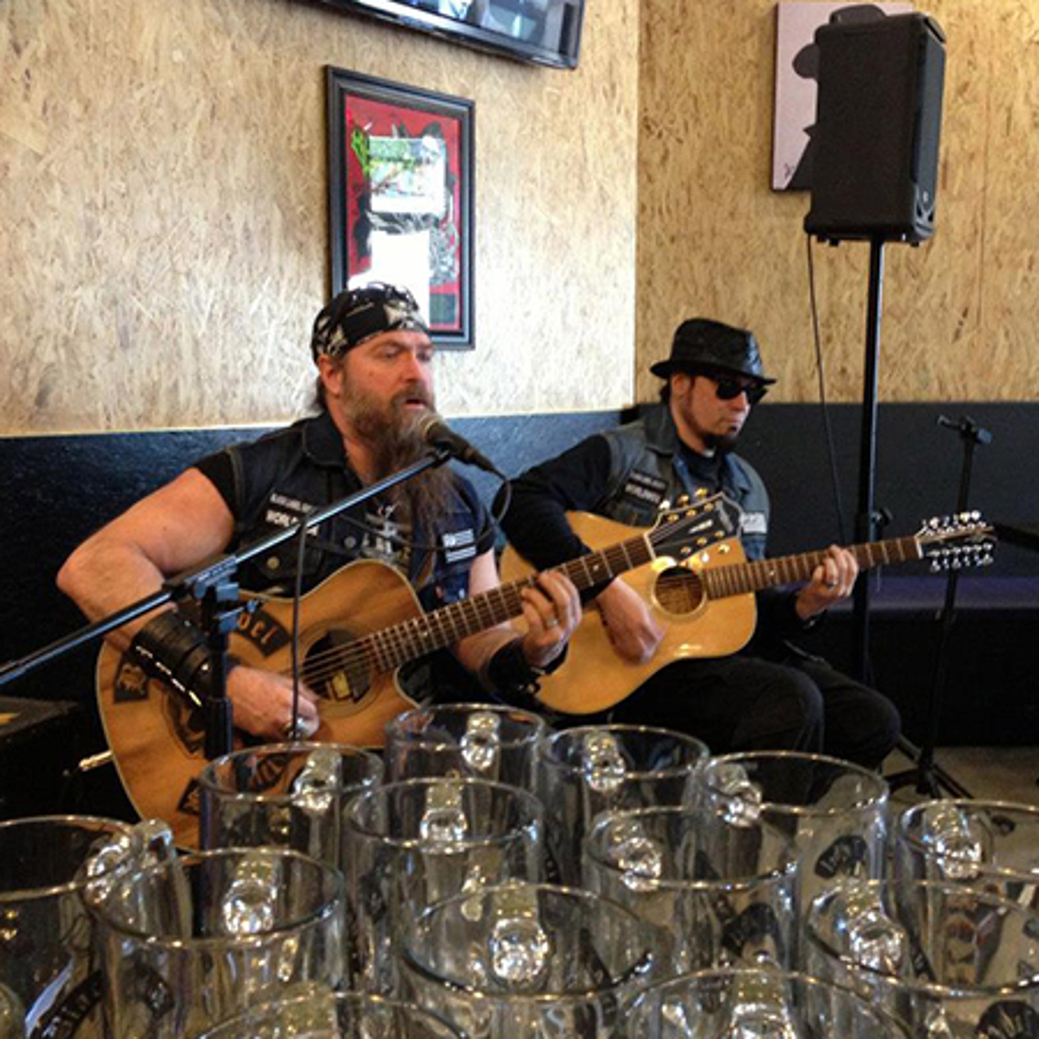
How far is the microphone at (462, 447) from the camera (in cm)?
176.5
